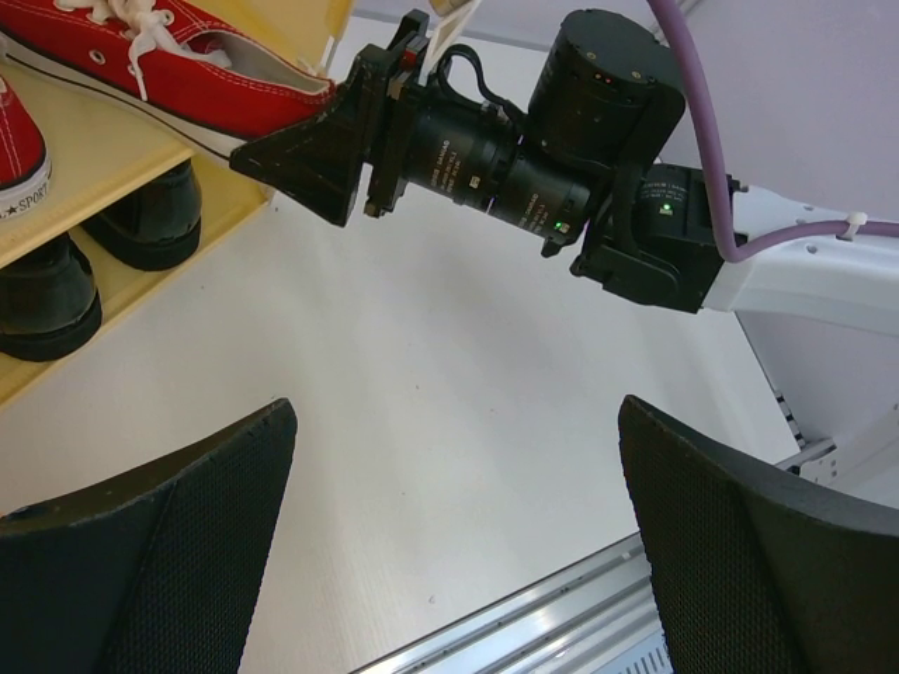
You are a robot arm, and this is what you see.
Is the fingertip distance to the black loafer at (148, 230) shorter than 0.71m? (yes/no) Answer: yes
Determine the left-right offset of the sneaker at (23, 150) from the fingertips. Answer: Looks like 21.2cm left.
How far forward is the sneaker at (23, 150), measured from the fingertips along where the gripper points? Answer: Close to 16.3cm.
